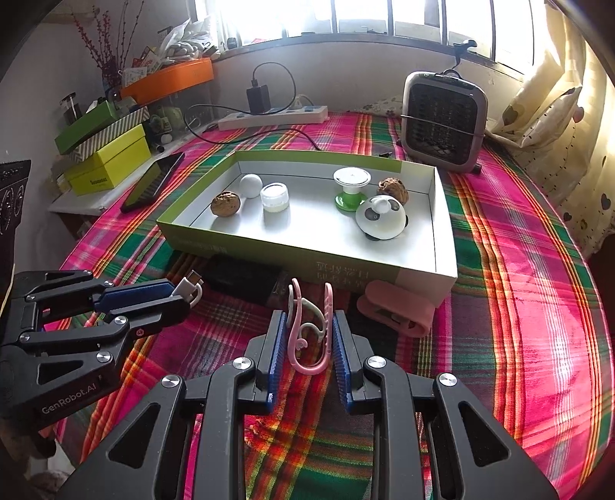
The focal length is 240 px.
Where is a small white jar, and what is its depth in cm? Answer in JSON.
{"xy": [274, 197], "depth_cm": 21.7}
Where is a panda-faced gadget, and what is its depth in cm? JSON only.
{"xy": [381, 217], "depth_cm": 18.4}
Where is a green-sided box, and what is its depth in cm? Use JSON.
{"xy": [246, 250], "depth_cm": 16.2}
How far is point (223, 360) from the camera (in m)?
0.14
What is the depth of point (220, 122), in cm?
47.0
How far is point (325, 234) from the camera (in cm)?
20.0
